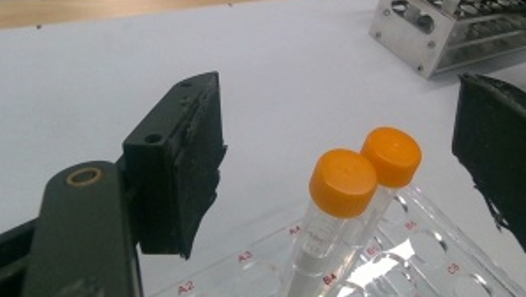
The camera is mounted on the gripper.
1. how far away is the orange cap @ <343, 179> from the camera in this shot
12.2 cm.
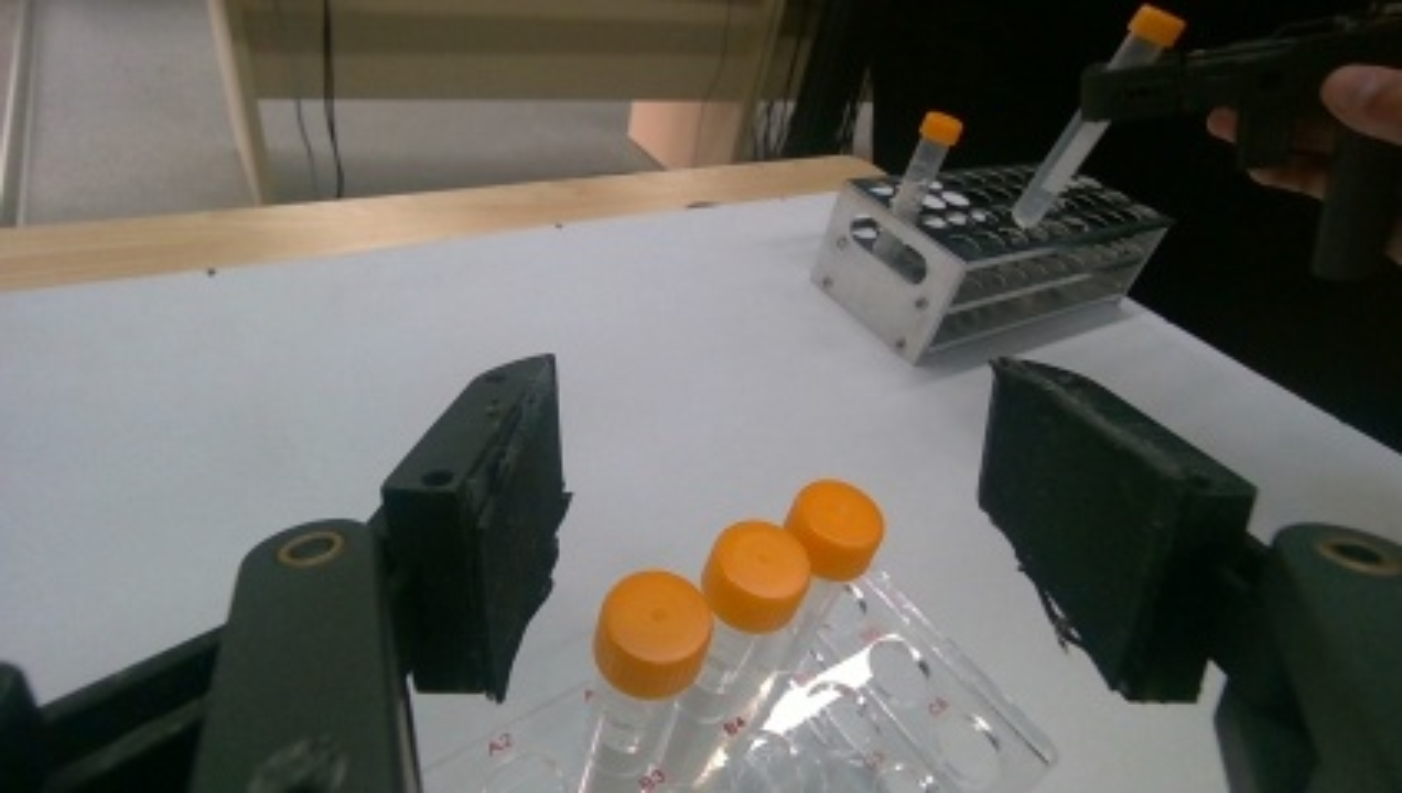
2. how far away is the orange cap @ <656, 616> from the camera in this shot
13.1 cm.
